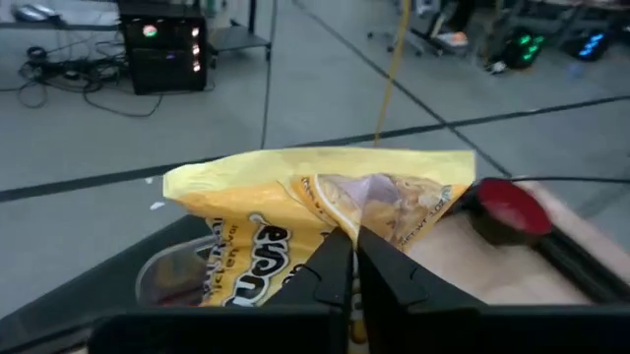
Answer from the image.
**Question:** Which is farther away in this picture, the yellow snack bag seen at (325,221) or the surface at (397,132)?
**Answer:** the surface at (397,132)

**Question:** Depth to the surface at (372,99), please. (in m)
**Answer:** 2.58 meters

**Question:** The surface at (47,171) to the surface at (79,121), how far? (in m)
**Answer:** 0.40 meters

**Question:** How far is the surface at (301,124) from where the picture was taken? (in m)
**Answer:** 2.11 meters

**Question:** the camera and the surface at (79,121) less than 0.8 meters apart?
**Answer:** no

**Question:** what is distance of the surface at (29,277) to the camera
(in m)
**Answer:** 1.11 meters

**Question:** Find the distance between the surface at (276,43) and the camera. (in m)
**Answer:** 3.02 meters

